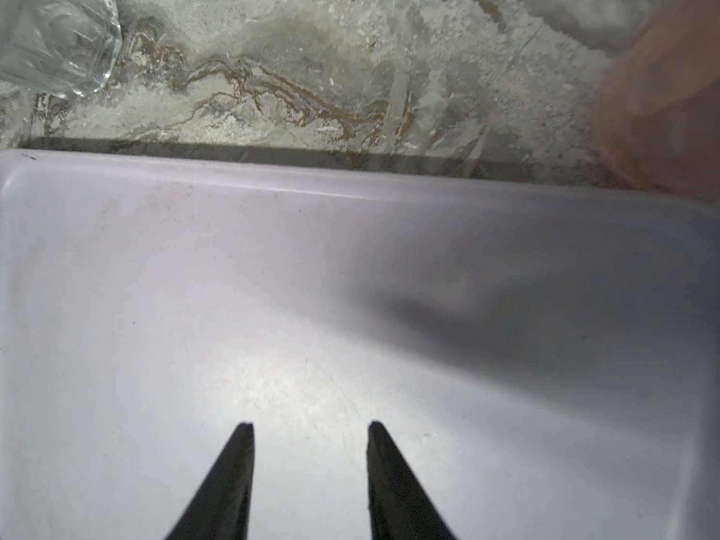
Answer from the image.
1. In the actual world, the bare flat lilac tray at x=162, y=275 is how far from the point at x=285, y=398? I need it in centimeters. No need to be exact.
Approximately 9 centimeters
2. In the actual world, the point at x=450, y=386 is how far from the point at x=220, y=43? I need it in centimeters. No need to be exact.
Approximately 19 centimeters
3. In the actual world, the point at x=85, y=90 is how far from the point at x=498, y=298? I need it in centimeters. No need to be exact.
Approximately 24 centimeters
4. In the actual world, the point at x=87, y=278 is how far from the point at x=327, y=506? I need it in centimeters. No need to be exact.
Approximately 18 centimeters
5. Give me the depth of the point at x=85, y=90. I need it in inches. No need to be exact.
Approximately 7 inches
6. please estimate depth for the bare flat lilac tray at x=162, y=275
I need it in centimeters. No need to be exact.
Approximately 17 centimeters
